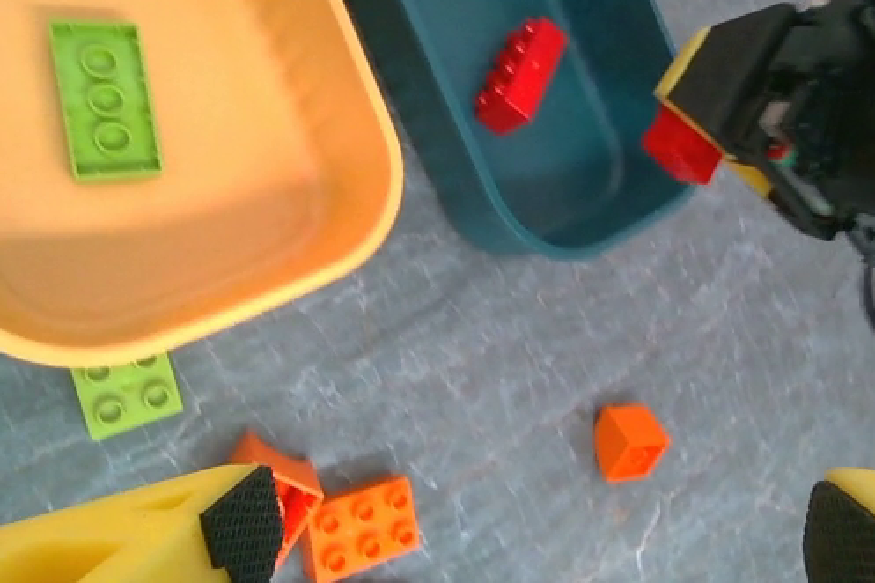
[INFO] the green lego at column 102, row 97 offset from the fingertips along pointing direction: 20.4 cm
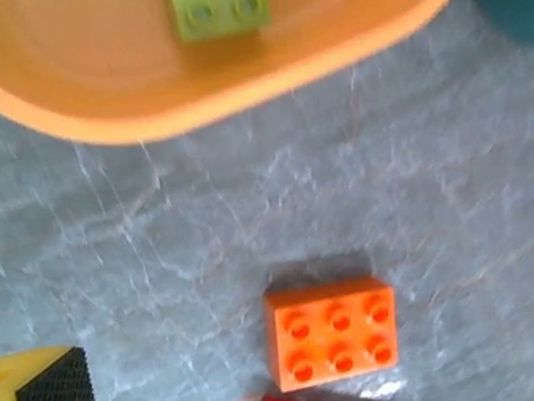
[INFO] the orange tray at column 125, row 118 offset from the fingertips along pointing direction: 8.0 cm
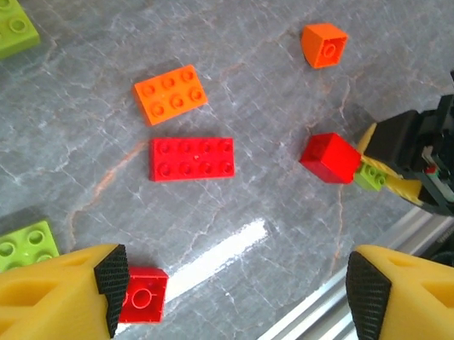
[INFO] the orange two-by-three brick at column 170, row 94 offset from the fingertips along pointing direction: 16.8 cm
